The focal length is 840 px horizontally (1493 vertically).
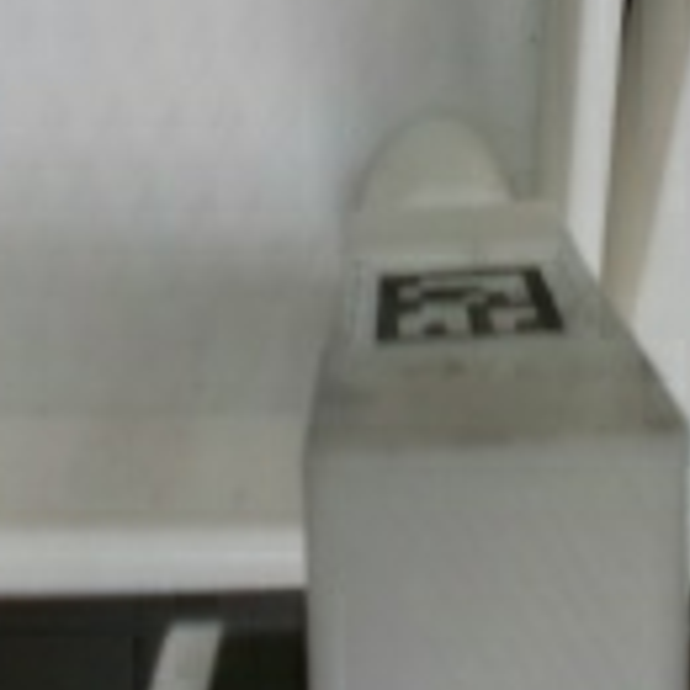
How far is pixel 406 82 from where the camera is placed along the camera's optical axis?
156 mm

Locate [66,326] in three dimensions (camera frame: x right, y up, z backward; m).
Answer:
(-0.053, 0.002, -0.167)

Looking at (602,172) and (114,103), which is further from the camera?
(114,103)

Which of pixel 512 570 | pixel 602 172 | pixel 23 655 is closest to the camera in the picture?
pixel 512 570

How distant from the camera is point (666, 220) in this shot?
134 mm

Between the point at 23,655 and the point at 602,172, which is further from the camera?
the point at 23,655

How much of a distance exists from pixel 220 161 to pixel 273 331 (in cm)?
2.2

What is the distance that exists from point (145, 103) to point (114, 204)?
1.3 cm

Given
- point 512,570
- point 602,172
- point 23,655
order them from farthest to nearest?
point 23,655 > point 602,172 > point 512,570

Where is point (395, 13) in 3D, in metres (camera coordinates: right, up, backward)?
(0.009, 0.035, -0.153)

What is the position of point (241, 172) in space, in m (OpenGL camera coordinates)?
(-0.019, 0.018, -0.160)

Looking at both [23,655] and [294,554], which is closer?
[294,554]

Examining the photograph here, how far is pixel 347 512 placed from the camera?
0.204 ft

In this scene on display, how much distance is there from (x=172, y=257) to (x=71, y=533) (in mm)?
33

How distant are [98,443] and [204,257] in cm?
2.8

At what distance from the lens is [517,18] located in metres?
0.153

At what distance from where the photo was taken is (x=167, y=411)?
172 millimetres

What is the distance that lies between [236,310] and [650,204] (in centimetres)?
7.9

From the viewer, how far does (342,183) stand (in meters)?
0.160

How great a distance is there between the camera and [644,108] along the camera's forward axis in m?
0.140

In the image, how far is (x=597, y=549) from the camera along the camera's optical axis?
62 mm

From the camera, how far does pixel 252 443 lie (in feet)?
0.546

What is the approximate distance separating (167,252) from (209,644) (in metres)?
0.086
